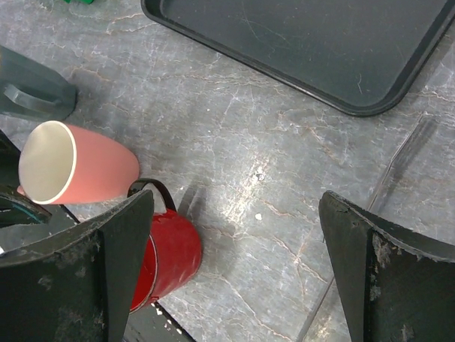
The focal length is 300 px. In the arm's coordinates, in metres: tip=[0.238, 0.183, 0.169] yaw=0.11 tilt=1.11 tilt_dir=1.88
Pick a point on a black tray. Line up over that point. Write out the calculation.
Black tray: at (351, 43)
Going straight down, the gripper lands at: (293, 207)
Offset right in the image ≈ 0.066 m
Offset up in the image ≈ 0.162 m
Image right, in the arm's axes = (cos(yaw), sin(yaw)) = (cos(0.11), sin(0.11)) = (0.994, 0.110)
Image up, in the arm's axes = (-sin(yaw), cos(yaw)) = (-0.110, 0.994)
Move = offset right × image right + offset up × image up = 0.066 × (0.994, 0.110) + 0.162 × (-0.110, 0.994) = (0.048, 0.168) m
New position = tip + move = (0.238, 0.183) + (0.048, 0.168) = (0.286, 0.351) m
Length of the move = √(0.048² + 0.168²) = 0.175 m
Lined up before moving (within 0.02 m)? 0.175 ≥ 0.02, so no
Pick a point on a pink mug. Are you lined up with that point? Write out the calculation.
Pink mug: at (62, 150)
Going straight down, the gripper lands at: (293, 207)
Offset right in the image ≈ -0.237 m
Offset up in the image ≈ 0.064 m
Image right, in the arm's axes = (cos(yaw), sin(yaw)) = (cos(0.11), sin(0.11)) = (0.994, 0.110)
Image up, in the arm's axes = (-sin(yaw), cos(yaw)) = (-0.110, 0.994)
Move = offset right × image right + offset up × image up = -0.237 × (0.994, 0.110) + 0.064 × (-0.110, 0.994) = (-0.243, 0.038) m
New position = tip + move = (0.238, 0.183) + (-0.243, 0.038) = (-0.005, 0.221) m
Length of the move = √((-0.243)² + 0.038²) = 0.246 m
Lined up (within 0.02 m)? 0.246 ≥ 0.02, so no
